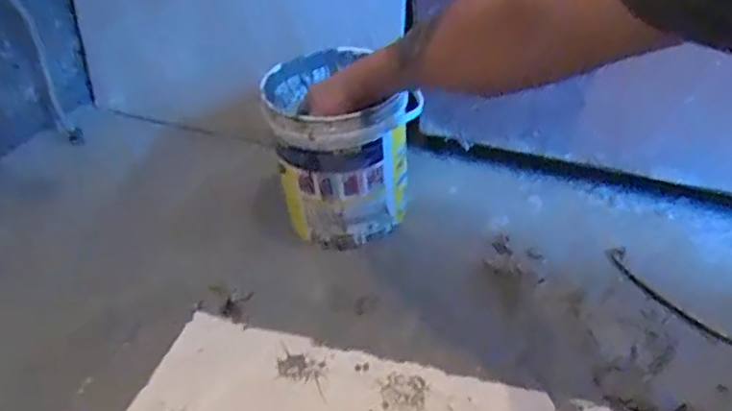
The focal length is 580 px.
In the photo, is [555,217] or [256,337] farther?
[555,217]

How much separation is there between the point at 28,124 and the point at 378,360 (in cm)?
73.5

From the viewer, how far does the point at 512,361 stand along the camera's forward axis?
0.59 meters

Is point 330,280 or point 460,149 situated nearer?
point 330,280

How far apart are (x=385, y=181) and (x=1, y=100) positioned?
2.086ft

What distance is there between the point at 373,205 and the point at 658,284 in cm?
33.7

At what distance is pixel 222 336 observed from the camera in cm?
62.0

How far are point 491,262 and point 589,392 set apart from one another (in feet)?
0.63

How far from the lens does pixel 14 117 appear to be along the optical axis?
0.94 metres

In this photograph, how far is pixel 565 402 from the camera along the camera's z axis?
53.2 cm

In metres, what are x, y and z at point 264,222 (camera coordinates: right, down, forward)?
(-0.173, 0.029, 0.992)

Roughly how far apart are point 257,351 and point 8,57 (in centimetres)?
61.9

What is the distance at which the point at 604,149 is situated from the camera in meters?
0.74

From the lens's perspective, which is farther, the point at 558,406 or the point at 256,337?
the point at 256,337

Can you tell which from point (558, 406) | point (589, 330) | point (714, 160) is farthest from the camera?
point (714, 160)

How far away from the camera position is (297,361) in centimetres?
58.7

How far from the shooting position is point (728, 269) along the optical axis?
25.89 inches

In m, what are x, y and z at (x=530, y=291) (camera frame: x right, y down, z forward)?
(0.182, 0.095, 0.643)

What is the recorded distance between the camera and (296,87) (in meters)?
0.75

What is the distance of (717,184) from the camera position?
724 mm

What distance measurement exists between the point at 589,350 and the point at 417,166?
1.180 ft

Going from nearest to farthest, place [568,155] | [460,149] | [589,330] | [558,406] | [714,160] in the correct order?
[558,406] < [589,330] < [714,160] < [568,155] < [460,149]

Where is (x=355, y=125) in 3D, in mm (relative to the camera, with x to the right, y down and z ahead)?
(-11, -86, 627)
